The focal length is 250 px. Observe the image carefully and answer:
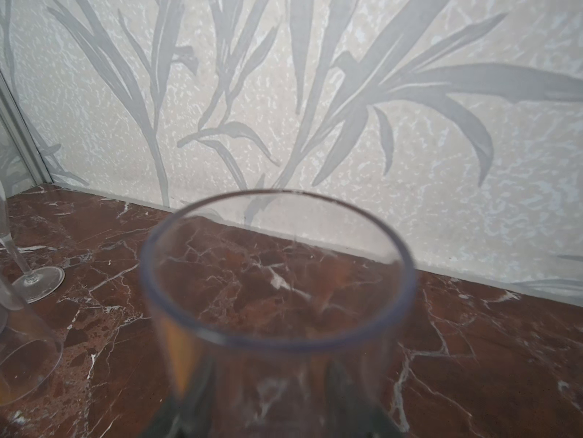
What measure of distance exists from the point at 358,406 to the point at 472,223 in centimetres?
43.4

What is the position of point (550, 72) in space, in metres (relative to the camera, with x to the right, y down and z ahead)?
(0.289, -0.155, 0.311)

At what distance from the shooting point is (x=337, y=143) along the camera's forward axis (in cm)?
40.3

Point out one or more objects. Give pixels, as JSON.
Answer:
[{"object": "upright wine glass", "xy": [276, 343]}]

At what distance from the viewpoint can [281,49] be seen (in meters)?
0.358

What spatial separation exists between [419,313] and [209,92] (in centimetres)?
45.2

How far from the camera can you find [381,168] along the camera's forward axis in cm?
40.5

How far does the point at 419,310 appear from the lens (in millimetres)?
355

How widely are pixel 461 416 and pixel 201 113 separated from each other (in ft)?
1.697

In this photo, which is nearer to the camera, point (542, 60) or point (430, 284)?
point (542, 60)

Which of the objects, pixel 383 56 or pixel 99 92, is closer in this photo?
pixel 383 56

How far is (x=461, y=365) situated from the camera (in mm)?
299

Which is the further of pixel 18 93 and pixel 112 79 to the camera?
pixel 18 93

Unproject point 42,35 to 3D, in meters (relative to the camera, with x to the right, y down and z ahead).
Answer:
(-0.478, -0.330, 0.427)

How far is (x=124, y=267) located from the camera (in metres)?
0.370

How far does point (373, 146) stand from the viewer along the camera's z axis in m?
0.393

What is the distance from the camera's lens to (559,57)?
0.997 feet

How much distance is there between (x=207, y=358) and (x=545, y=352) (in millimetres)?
391
